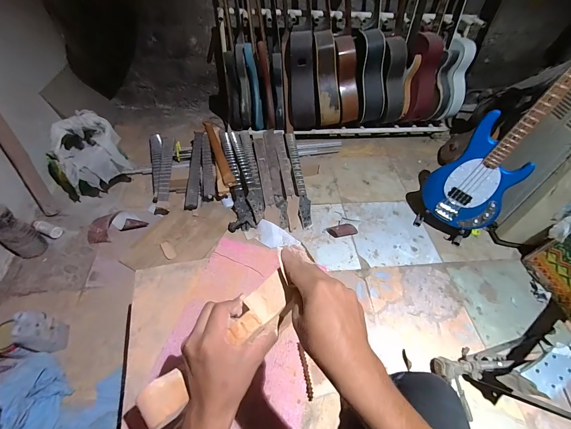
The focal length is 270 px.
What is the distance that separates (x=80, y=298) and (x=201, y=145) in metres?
0.92

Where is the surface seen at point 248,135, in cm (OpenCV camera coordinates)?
(-22.3, -47.5, 164.4)

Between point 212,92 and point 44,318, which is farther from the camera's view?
point 212,92

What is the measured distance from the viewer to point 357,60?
1533 millimetres

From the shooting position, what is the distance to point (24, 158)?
4.068ft

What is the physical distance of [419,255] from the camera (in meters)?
1.29

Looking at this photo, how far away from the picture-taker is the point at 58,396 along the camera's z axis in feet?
2.87

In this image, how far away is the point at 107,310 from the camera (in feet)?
3.58

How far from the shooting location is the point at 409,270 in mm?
1246

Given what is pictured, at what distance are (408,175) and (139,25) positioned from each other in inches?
69.21

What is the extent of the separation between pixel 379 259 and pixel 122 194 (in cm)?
134.0

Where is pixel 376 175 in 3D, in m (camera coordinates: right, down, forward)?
(0.543, -0.231, 1.626)

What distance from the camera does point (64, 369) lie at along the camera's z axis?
0.95 m

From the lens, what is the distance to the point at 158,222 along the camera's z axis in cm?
132.7

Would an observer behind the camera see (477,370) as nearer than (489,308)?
Yes

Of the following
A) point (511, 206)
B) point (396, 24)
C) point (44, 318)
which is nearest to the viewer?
point (44, 318)

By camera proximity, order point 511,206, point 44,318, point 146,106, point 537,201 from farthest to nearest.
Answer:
point 146,106 > point 511,206 > point 537,201 > point 44,318

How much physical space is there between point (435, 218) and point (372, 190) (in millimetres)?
355

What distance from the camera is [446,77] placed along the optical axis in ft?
5.29

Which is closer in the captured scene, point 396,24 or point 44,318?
point 44,318

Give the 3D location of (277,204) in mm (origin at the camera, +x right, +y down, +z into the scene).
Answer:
(-38, -52, 1362)

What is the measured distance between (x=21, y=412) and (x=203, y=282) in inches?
27.93

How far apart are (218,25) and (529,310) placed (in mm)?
2010
